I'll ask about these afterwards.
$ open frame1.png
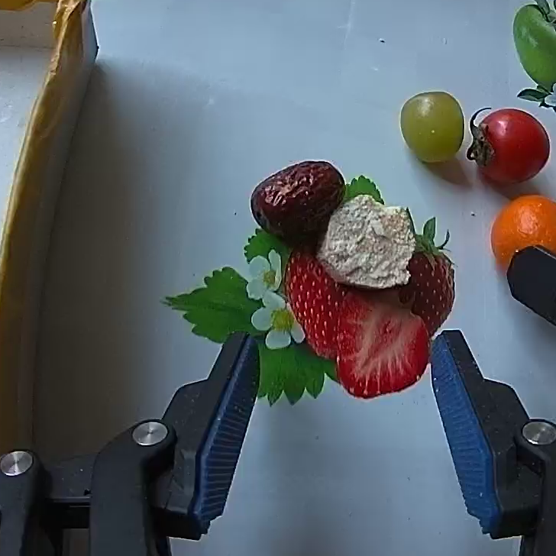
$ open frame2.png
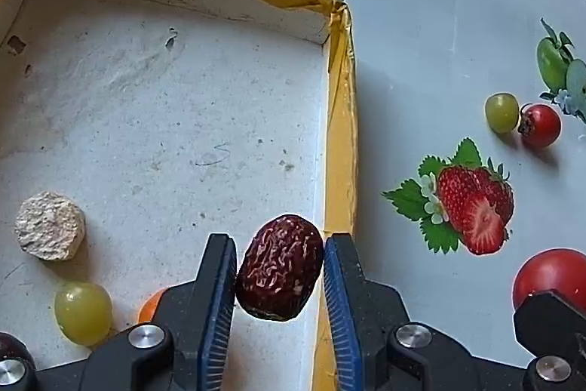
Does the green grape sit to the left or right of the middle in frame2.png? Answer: left
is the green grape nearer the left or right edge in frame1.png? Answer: right
